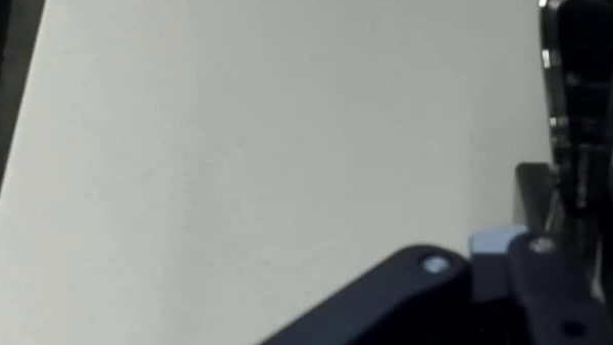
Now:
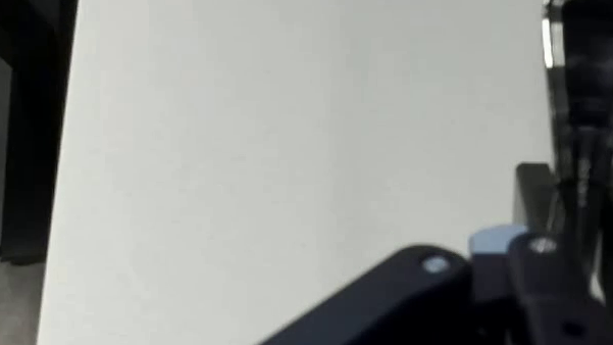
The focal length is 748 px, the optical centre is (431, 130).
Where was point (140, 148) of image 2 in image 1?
[99, 148]
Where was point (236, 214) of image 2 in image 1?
[197, 227]
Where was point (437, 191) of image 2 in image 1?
[407, 219]
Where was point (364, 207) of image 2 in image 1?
[333, 230]
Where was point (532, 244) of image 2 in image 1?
on the gripper
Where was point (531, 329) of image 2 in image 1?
on the gripper
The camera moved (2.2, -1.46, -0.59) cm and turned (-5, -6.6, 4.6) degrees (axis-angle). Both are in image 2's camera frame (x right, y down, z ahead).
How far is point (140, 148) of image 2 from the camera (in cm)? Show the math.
In image 1: (99, 148)
Lens distortion: small
With the camera's turn undone = (99, 148) rotated by (5, 6.6, -4.6) degrees = (197, 105)
Shift in x = 197 - 140 = 57 px
Pixels from centre = 197 - 431 = -234 px
Depth = (focal length × move right - pixels from centre × move ahead) / shift = (748 × 2.2 - (-234) × (-0.59)) / 57 = (1645.6 - 138.06) / 57 = 1507.54 / 57 = 26.4 cm
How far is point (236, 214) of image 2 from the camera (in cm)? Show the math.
In image 1: (197, 227)
Lens distortion: small
With the camera's turn undone = (197, 227) rotated by (5, 6.6, -4.6) degrees = (296, 174)
Shift in x = 296 - 236 = 60 px
Pixels from centre = 296 - 431 = -135 px
Depth = (focal length × move right - pixels from centre × move ahead) / shift = (748 × 2.2 - (-135) × (-0.59)) / 60 = (1645.6 - 79.65) / 60 = 1565.95 / 60 = 26.1 cm
